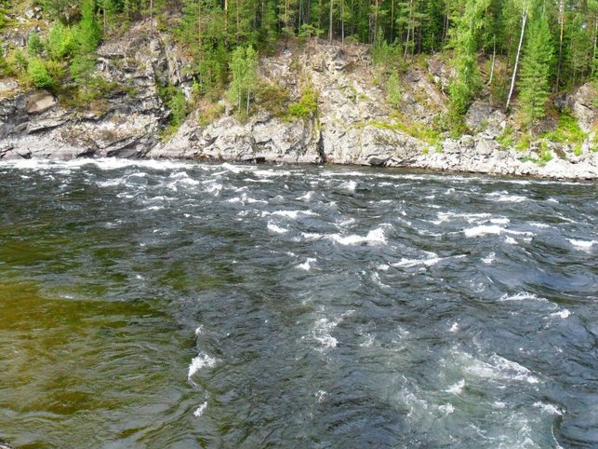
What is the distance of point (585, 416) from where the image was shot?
11443mm

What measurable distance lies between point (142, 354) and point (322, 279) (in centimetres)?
841

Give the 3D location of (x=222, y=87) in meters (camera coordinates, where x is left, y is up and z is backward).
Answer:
(11.27, 20.34, -67.94)

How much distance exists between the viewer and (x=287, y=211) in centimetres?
3184

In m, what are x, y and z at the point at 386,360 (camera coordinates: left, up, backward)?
(-2.63, -4.06, -13.77)

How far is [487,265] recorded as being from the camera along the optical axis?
2178 cm

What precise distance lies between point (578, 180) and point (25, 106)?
67104 mm

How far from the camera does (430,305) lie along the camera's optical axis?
17.6 metres

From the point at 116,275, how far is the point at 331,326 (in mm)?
9950

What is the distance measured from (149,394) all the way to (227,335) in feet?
11.6

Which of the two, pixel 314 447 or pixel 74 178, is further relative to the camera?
pixel 74 178

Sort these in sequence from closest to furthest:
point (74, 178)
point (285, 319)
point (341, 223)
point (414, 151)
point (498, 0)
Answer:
point (285, 319), point (341, 223), point (74, 178), point (414, 151), point (498, 0)

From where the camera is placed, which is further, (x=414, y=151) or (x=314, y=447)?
(x=414, y=151)

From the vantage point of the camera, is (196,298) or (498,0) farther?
(498,0)

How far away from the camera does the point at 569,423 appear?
441 inches

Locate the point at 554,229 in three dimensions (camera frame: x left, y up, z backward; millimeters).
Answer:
(-15793, -317, -27848)

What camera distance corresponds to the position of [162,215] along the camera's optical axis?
99.7 feet

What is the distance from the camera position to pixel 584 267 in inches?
851

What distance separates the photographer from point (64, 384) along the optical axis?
40.0 feet

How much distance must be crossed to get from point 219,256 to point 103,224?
9.52 m

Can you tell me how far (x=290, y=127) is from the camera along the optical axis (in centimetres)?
6186

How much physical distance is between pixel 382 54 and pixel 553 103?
81.2 ft

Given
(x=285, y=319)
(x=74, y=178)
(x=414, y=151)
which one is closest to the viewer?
(x=285, y=319)
